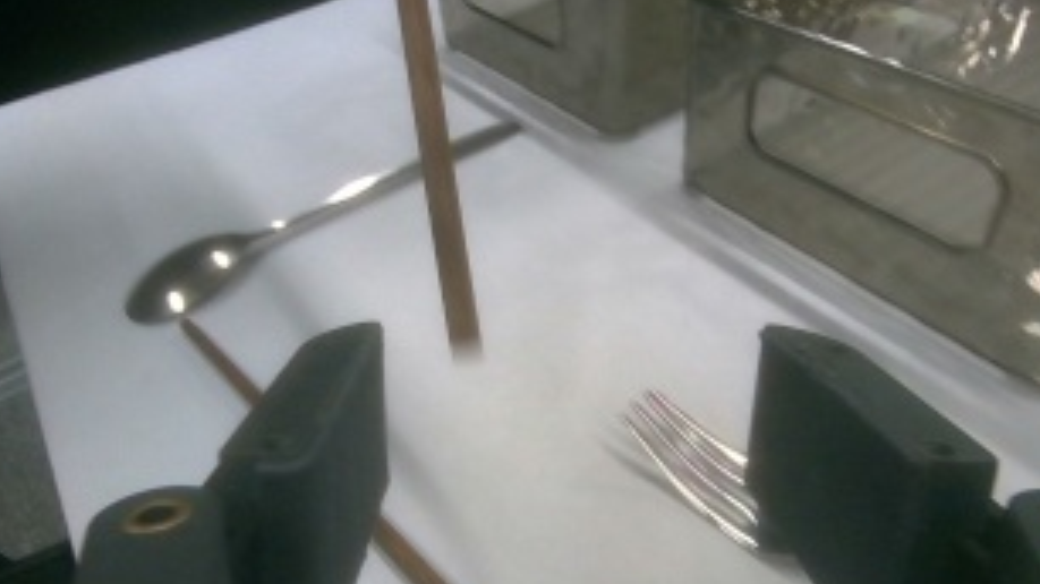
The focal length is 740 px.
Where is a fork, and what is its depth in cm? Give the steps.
Location: (705, 466)
Opposite edges: (634, 412), (757, 513)
Apparent size = sqrt((757 - 634)^2 + (513 - 412)^2) = 159 px
True size ≈ 4.4 cm
Depth = focal length * true size / apparent size = 740 * 4.4 / 159 = 20.5 cm
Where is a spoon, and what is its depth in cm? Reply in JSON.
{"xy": [198, 266], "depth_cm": 28.4}
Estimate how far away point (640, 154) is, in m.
0.316
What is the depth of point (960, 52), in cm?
34.5
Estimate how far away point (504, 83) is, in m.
0.374
